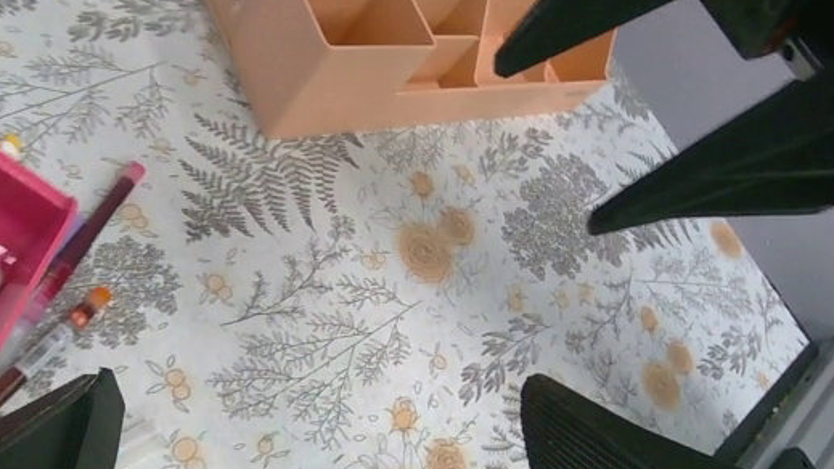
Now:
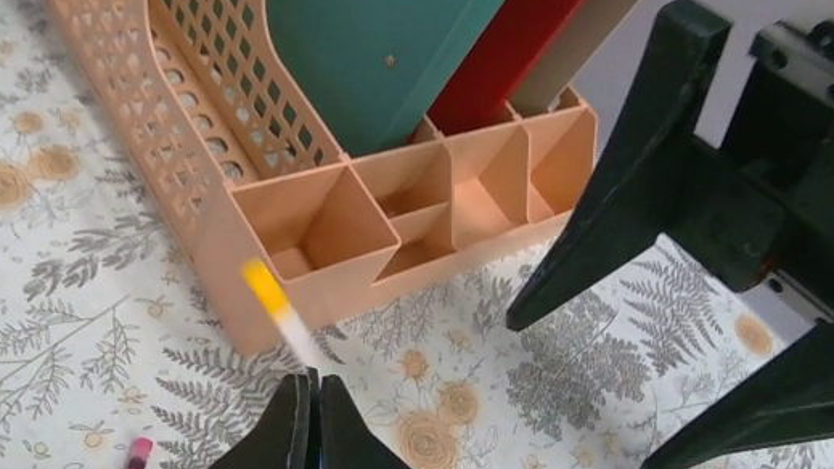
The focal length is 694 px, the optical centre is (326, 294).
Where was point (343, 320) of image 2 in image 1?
[362, 131]
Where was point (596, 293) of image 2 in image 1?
[593, 168]
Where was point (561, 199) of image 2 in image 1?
[578, 76]
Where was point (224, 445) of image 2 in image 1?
[241, 208]
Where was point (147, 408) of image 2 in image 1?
[174, 160]
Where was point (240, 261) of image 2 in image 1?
[287, 26]
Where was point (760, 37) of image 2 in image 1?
out of view
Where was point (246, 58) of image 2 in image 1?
out of view
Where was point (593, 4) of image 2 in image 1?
out of view
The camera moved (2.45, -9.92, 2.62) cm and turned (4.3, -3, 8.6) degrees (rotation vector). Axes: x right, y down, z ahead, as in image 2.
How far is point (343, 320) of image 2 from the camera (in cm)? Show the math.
Same point in image 1: (362, 131)
Lens distortion: small
Corrected for the turn = (362, 131) rotated by (-4.3, 3, -8.6) degrees = (377, 178)
Shift in y = 178 - 320 = -142 px
Pixels from centre = 178 - 294 = -116 px
Depth = (focal length × move down - pixels from centre × move ahead) / shift = (694 × (-9.92) - (-116) × 2.62) / (-142) = (-6884.48 - (-303.92)) / (-142) = -6580.56 / (-142) = 46.3 cm
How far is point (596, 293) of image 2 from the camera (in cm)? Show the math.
Same point in image 1: (593, 168)
Lens distortion: small
Corrected for the turn = (593, 168) rotated by (-4.3, 3, -8.6) degrees = (613, 178)
Shift in y = 178 - 293 = -115 px
Pixels from centre = 178 - 294 = -116 px
Depth = (focal length × move down - pixels from centre × move ahead) / shift = (694 × (-9.92) - (-116) × 2.62) / (-115) = (-6884.48 - (-303.92)) / (-115) = -6580.56 / (-115) = 57.2 cm
